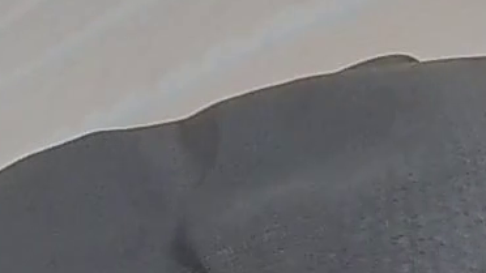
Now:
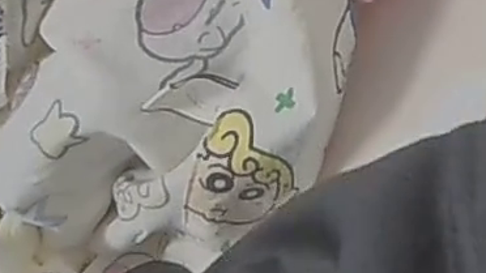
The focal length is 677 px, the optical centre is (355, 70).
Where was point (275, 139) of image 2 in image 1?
out of view
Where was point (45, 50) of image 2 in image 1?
out of view
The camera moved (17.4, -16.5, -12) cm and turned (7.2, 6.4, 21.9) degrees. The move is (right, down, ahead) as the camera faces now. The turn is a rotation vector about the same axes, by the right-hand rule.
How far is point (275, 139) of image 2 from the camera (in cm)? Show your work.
Match in image 1: out of view, so can't triangulate
Estimated depth ≈ 20.2 cm
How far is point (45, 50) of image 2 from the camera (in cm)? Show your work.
Match in image 1: out of view, so can't triangulate
Estimated depth ≈ 23.9 cm
